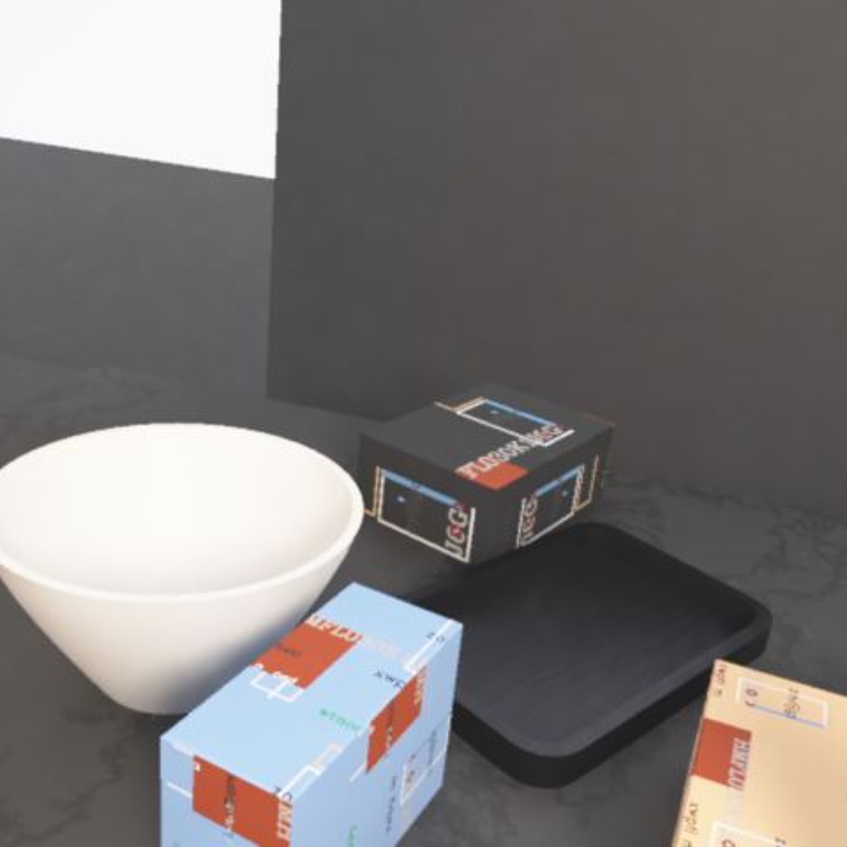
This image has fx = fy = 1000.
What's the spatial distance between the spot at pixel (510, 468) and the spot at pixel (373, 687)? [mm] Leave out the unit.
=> 217
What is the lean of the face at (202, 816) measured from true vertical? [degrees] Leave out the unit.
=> 0
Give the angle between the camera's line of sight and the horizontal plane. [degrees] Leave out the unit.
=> 23
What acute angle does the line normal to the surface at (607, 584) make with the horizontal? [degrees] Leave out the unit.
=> 90
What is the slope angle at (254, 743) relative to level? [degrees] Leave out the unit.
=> 0
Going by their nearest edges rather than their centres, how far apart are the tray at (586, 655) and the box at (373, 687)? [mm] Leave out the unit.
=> 23
